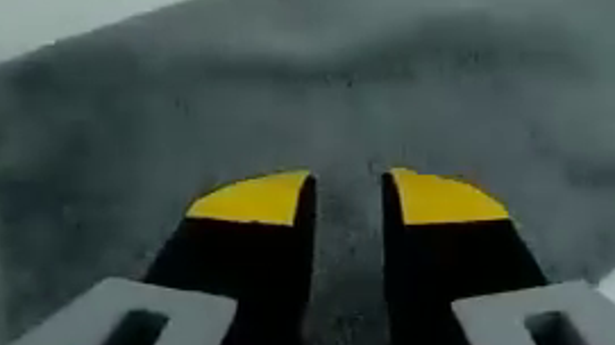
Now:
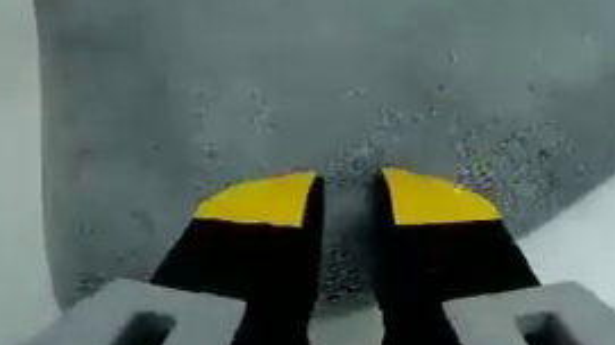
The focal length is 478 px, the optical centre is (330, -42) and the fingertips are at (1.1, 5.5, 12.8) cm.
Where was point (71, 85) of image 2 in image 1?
[14, 226]
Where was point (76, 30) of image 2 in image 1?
[6, 172]
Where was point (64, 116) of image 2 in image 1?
[8, 260]
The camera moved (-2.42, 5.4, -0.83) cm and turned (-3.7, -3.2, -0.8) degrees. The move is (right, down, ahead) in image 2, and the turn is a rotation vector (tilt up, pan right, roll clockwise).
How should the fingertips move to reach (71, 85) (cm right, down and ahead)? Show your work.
In image 1: (14, 226)
Lens distortion: too large to triangulate
Depth by eye ≈ 16.3 cm
Right of the camera ≈ -10.2 cm
Down from the camera ≈ 5.0 cm
Offset = (right, down, depth) - fingertips = (-10.2, 5.0, 16.3) - (1.1, 5.5, 12.8) = (-11.3, -0.5, 3.5) cm
If I closed now, would that point be between the fingertips? no
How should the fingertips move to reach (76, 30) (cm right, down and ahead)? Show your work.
In image 1: (6, 172)
Lens distortion: too large to triangulate
Depth by eye ≈ 18.1 cm
Right of the camera ≈ -10.8 cm
Down from the camera ≈ 3.1 cm
Offset = (right, down, depth) - fingertips = (-10.8, 3.1, 18.1) - (1.1, 5.5, 12.8) = (-11.9, -2.4, 5.3) cm
If I closed now, would that point be between the fingertips? no
